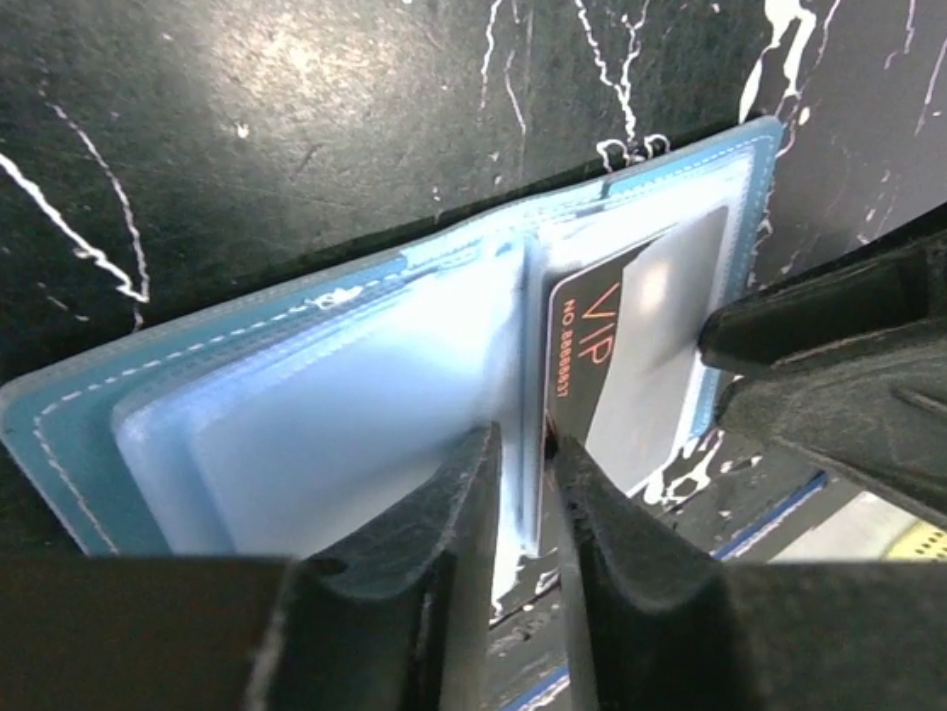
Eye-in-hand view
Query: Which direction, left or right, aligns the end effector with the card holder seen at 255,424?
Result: left
